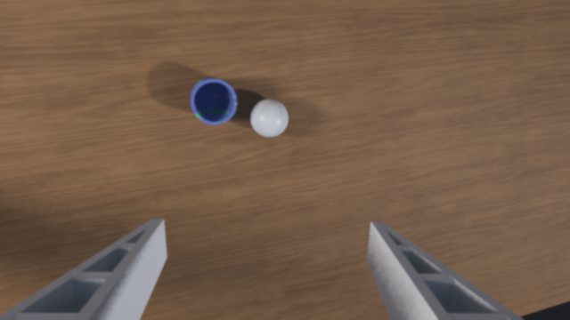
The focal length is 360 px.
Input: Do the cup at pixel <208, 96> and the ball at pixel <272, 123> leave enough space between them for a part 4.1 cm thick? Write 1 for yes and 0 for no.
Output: 0
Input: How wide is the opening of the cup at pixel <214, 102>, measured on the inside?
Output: 4.1 cm
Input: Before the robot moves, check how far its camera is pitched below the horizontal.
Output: 68°
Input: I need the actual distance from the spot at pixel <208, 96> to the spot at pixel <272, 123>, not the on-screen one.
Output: 7.9 cm
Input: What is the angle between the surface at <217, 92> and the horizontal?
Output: 0°
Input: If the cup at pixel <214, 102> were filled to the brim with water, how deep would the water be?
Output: 3.7 cm
